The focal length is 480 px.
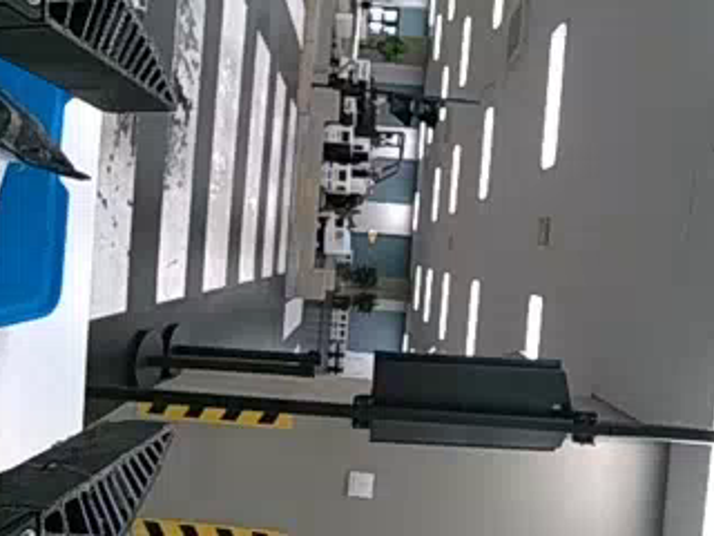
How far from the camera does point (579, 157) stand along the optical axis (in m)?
3.581

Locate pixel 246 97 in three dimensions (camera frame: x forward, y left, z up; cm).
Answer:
(389.0, 89.4, 138.3)

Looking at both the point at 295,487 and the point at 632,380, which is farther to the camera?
the point at 632,380

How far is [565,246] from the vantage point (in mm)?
3707

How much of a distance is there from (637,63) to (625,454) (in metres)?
2.251

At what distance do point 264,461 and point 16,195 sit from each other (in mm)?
2202

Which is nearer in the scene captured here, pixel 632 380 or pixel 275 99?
pixel 632 380

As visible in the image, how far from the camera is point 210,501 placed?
2.381 meters

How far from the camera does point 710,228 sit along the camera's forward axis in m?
2.188

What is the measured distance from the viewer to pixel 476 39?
7292 mm

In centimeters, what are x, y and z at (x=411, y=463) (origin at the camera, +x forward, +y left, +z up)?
(236.0, -26.6, -95.7)

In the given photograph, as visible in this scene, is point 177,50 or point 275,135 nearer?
point 177,50

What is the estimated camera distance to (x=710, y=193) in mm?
2203

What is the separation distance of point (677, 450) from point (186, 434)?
2371 mm

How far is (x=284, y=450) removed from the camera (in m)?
2.370

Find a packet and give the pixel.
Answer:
(5, 119)

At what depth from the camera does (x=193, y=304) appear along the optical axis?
304.7cm

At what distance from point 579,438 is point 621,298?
1558 millimetres
